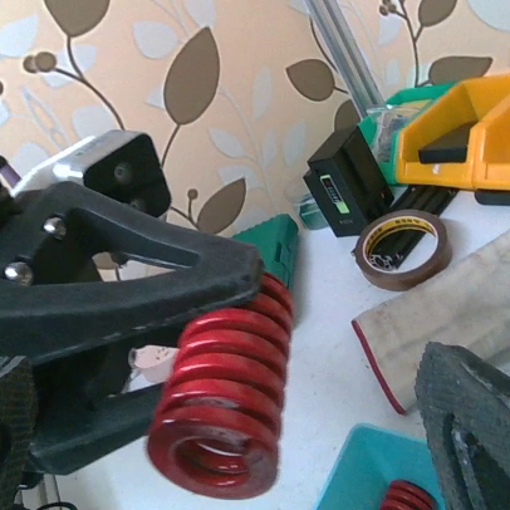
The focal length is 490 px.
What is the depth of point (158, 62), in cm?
71.3
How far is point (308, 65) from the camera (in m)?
0.812
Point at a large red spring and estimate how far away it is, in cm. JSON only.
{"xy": [214, 431], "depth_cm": 10.3}
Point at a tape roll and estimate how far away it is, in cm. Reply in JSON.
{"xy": [401, 220], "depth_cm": 55.7}
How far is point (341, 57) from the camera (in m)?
0.814
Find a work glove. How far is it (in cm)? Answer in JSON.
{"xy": [505, 290], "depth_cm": 40.1}
